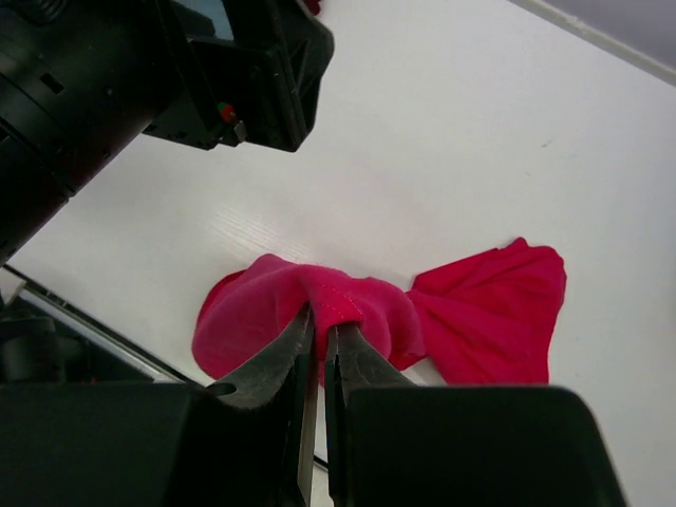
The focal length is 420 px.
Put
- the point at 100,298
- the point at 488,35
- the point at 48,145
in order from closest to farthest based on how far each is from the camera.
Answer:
the point at 48,145
the point at 100,298
the point at 488,35

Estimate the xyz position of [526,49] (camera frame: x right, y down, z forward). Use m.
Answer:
(0.274, -0.305, 0.608)

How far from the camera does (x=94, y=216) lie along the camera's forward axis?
20.89 inches

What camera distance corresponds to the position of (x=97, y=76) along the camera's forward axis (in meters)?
0.138

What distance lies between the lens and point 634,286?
0.542m

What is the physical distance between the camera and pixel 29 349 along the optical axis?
374 mm

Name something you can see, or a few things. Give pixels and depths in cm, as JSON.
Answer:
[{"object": "magenta-red t-shirt", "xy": [486, 311], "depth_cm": 49.7}, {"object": "white table", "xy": [444, 138], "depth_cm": 57.3}]

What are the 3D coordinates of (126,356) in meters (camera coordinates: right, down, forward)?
(-0.256, 0.119, 0.495)

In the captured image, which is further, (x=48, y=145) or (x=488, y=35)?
(x=488, y=35)

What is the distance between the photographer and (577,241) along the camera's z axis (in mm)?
551

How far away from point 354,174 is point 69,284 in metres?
0.385

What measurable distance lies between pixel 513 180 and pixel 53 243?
23.84 inches

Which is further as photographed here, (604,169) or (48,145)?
(604,169)

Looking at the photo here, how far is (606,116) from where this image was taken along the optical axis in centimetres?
59.1

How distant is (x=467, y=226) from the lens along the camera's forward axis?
54.8cm

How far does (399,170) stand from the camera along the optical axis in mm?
560

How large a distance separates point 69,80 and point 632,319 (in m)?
0.628

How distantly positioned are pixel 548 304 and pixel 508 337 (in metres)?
0.070
